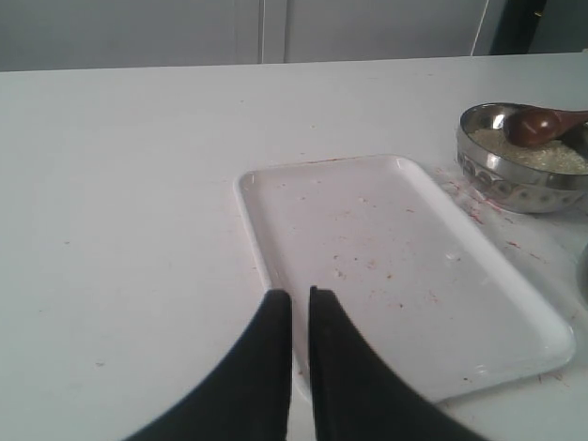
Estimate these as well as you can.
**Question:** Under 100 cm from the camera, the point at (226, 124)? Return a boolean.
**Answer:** true

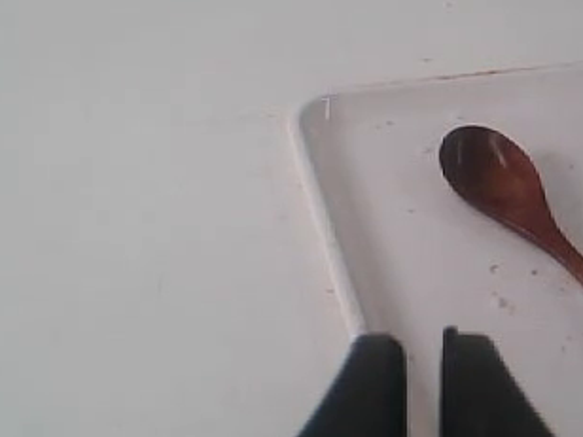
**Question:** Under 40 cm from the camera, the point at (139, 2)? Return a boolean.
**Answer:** false

